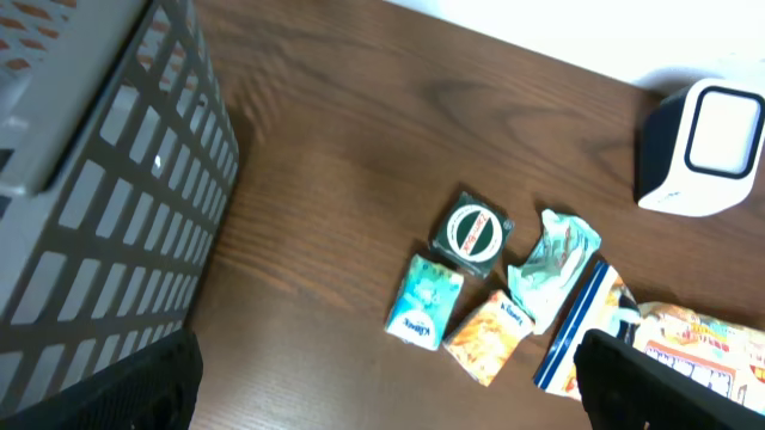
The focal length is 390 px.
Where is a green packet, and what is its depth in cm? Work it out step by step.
Position in the image: (432, 284)
Opposite edges: (409, 341), (439, 266)
Apparent size = sqrt((439 - 409)**2 + (341 - 266)**2) = 81 px
Real size ~ 7.3 cm
Distance from the camera = focal length * real size / apparent size = 390 * 7.3 / 81 = 35.1 cm
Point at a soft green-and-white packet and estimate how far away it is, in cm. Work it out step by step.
Position in the image: (540, 281)
Opposite edges: (522, 307), (578, 217)
Apparent size = sqrt((578 - 522)**2 + (307 - 217)**2) = 106 px
Real size ~ 10.7 cm
Distance from the camera = focal length * real size / apparent size = 390 * 10.7 / 106 = 39.4 cm
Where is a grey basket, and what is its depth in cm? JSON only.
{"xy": [121, 149], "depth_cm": 16.1}
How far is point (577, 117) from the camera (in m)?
0.447
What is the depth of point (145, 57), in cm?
16.0
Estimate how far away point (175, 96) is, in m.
0.194
